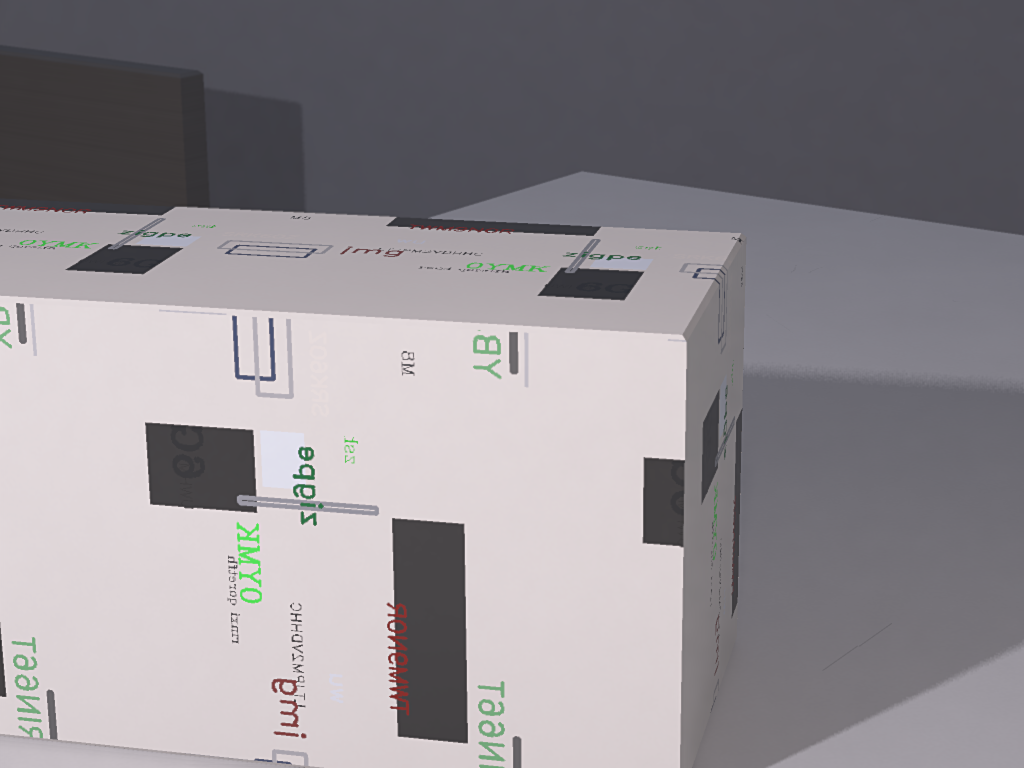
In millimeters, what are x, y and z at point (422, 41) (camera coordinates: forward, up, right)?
(3093, 476, -124)

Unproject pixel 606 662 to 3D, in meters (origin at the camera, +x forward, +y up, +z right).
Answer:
(0.340, -0.043, 0.014)

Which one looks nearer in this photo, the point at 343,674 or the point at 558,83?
the point at 343,674

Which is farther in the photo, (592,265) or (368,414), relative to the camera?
(592,265)

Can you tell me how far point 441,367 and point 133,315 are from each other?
4.9 centimetres

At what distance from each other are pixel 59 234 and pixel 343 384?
76 mm

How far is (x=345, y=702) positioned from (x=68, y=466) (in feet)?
0.189

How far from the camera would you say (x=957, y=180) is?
10.028ft

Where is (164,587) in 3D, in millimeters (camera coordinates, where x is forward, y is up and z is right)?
(354, -32, -55)

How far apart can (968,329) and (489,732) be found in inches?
11.31

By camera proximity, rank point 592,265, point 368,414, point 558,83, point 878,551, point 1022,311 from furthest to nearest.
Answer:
1. point 558,83
2. point 1022,311
3. point 878,551
4. point 592,265
5. point 368,414

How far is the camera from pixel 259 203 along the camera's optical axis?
319.4 centimetres

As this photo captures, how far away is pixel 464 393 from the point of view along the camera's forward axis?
1.091 ft

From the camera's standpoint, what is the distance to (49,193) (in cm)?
263.0

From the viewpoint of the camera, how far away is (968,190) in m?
3.059

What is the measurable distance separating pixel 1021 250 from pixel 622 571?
0.377 metres

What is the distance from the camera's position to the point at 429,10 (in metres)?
3.079

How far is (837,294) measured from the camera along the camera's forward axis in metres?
0.632

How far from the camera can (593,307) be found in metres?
0.337

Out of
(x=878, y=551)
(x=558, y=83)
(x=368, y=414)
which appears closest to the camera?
(x=368, y=414)

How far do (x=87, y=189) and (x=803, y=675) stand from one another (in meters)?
2.281

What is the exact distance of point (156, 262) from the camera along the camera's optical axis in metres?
0.366
